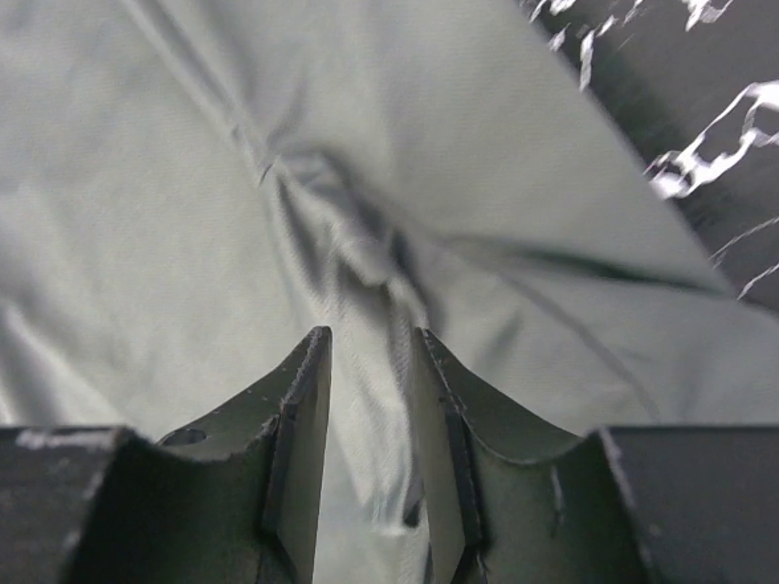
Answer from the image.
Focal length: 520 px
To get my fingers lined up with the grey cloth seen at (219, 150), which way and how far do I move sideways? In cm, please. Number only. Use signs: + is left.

+5.8

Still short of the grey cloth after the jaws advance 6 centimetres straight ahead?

yes

